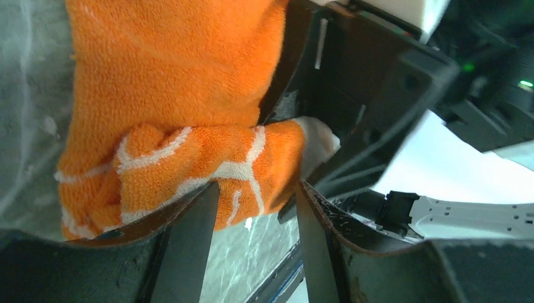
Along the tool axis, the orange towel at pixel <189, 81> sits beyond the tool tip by 2.7 cm.
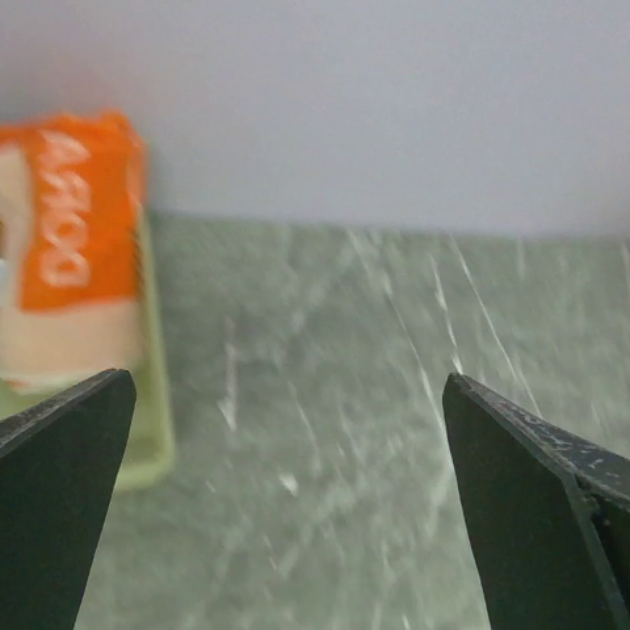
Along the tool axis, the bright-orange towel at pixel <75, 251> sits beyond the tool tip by 20.2 cm.
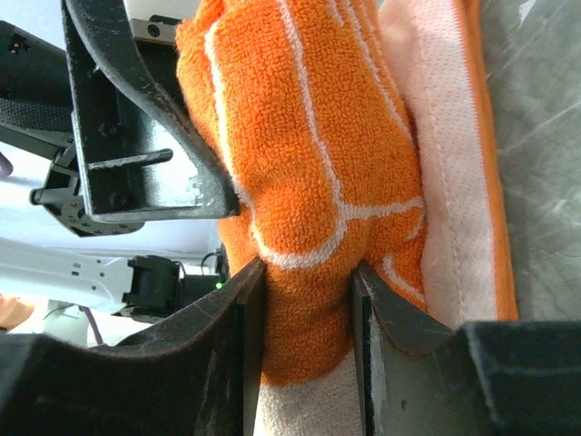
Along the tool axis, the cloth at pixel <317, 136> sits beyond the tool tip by 2.1 cm.
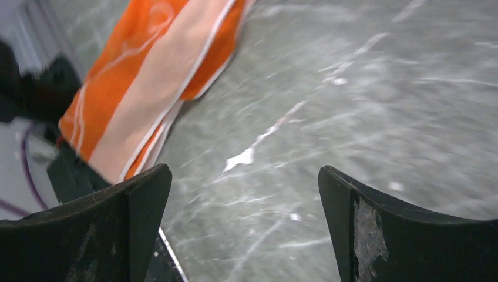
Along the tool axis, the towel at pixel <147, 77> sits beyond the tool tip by 14.4 cm.
